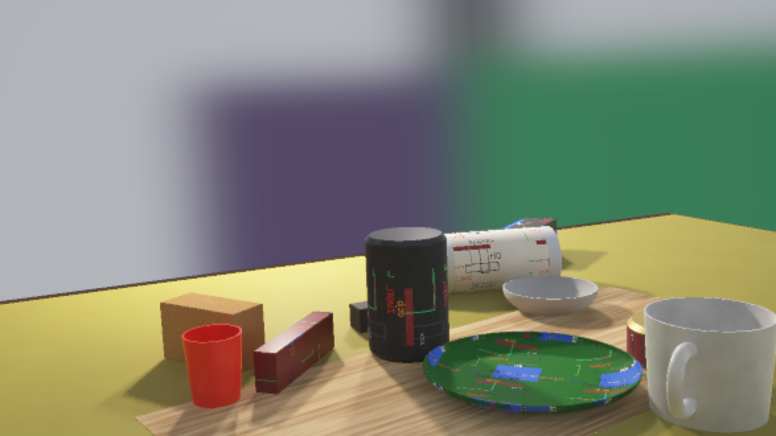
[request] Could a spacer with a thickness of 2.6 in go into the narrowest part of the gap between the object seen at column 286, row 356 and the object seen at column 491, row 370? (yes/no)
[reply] Yes
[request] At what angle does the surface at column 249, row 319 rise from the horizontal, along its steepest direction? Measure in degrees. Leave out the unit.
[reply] 90
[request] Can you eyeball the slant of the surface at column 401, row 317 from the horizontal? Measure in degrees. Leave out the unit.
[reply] 90
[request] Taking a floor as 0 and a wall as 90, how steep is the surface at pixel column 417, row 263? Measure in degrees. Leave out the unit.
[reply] 90
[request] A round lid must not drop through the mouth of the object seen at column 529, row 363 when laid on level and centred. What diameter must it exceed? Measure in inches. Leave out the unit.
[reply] 6.7
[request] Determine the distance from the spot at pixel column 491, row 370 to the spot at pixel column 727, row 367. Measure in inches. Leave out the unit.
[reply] 7.6
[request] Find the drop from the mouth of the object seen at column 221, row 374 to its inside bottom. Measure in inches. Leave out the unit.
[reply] 1.9
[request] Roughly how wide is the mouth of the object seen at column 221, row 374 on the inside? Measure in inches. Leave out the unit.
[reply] 1.8
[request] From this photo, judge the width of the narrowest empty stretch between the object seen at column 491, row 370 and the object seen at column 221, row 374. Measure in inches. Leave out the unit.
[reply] 5.7
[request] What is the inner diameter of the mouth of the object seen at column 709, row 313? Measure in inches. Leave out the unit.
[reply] 3.3
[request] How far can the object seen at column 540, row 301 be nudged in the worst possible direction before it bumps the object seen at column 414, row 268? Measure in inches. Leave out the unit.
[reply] 4.3
